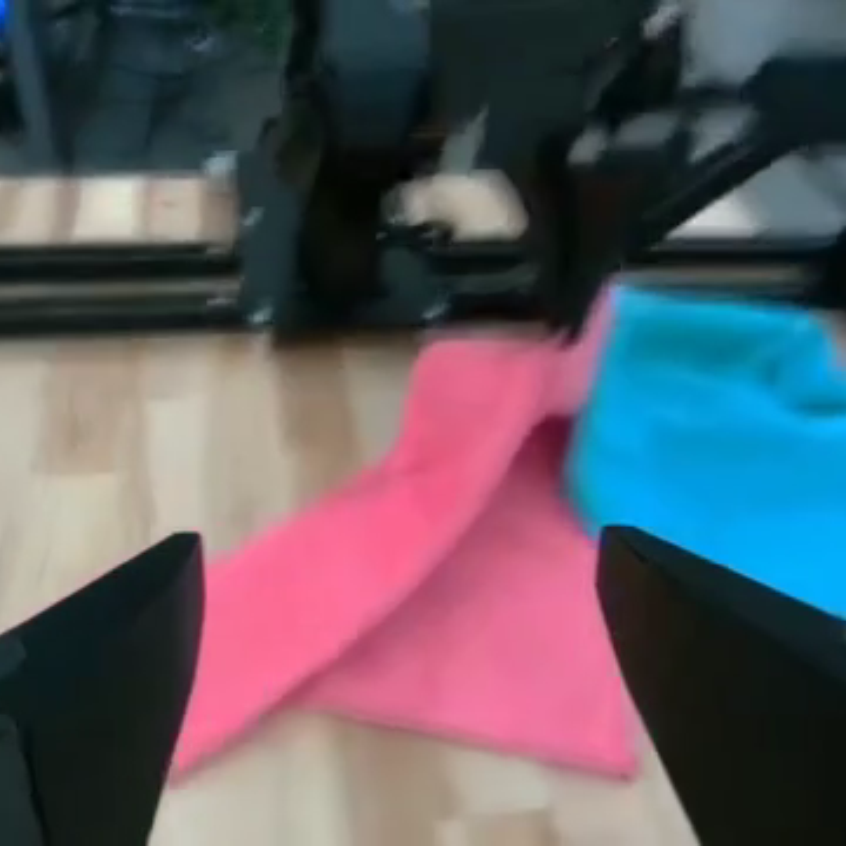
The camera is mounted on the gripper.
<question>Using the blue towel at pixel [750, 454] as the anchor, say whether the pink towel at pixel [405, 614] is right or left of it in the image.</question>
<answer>left</answer>
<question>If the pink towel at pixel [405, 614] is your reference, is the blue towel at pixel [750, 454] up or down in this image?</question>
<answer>up</answer>
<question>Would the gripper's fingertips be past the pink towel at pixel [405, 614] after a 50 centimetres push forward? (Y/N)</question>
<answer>Y</answer>
